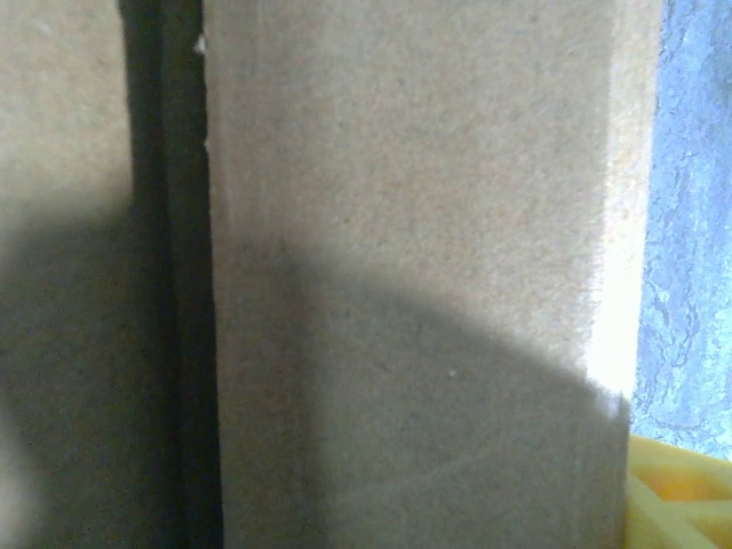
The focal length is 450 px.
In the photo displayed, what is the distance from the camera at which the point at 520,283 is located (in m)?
0.050

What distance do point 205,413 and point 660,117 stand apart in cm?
20.7

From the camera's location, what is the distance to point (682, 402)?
197mm

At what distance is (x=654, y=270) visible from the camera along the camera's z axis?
7.58 inches

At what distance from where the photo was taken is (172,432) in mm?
61

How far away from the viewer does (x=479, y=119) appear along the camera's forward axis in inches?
1.86

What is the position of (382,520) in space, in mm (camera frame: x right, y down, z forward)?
(1, 30, 55)

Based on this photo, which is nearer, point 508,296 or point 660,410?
point 508,296

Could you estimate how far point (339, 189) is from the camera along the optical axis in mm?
47

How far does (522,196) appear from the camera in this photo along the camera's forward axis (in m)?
0.049

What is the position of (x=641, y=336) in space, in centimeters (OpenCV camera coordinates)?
(12.0, 2.7, 19.8)

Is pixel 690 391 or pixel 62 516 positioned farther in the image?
pixel 690 391

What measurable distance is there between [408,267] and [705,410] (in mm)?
213

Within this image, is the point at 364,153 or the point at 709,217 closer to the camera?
the point at 364,153

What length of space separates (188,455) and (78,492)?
0.55 inches

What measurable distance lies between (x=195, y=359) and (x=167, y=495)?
19 mm

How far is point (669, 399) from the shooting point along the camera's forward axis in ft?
0.648

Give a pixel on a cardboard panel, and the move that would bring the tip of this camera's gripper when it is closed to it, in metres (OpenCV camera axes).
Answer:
(423, 287), offset (0.004, -0.034, -0.044)
